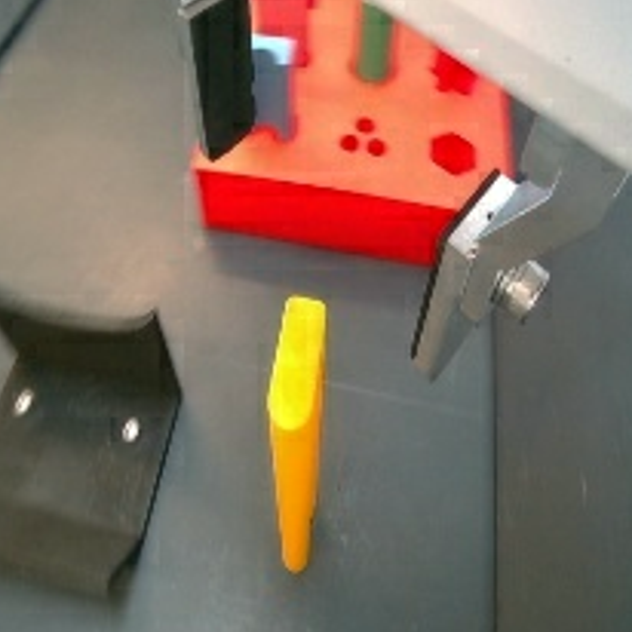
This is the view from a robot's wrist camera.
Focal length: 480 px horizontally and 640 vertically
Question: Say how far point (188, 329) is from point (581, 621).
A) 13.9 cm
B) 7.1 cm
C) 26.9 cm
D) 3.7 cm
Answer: C

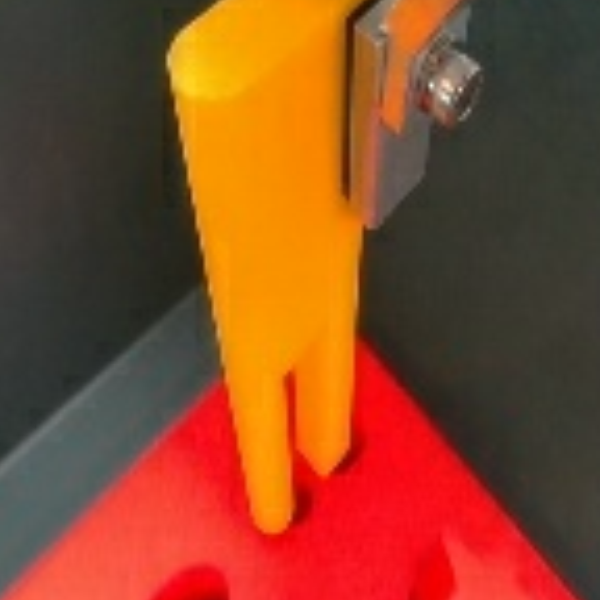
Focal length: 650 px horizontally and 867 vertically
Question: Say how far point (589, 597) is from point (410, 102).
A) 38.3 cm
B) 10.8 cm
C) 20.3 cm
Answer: C

